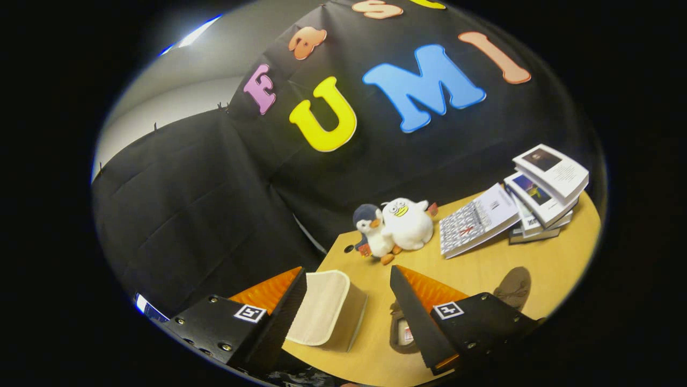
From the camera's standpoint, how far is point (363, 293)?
465 millimetres

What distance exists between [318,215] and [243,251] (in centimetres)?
55.9

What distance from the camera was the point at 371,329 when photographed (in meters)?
0.353

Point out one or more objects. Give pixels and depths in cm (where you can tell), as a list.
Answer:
- wooden table (483, 269): 32.6 cm
- penguin (370, 228): 56.2 cm
- beige fabric storage box (327, 308)
- white duck (409, 222): 52.7 cm

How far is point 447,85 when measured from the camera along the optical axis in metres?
0.429

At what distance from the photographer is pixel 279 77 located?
0.675 m

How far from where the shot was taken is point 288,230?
1136 millimetres

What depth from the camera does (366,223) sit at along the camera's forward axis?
55.9 centimetres

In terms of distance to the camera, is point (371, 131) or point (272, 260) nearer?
point (371, 131)

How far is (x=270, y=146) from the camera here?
38.67 inches

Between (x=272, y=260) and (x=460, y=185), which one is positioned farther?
(x=272, y=260)

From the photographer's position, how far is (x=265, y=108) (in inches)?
32.77

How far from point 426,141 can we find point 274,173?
37.30 inches

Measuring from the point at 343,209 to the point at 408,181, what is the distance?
0.434 meters

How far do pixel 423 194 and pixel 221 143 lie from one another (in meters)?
1.370

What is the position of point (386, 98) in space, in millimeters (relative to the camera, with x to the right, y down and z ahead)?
(147, -457, 571)

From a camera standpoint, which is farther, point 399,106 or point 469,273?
point 399,106

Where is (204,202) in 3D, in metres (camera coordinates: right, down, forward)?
(-0.888, 0.017, 0.813)
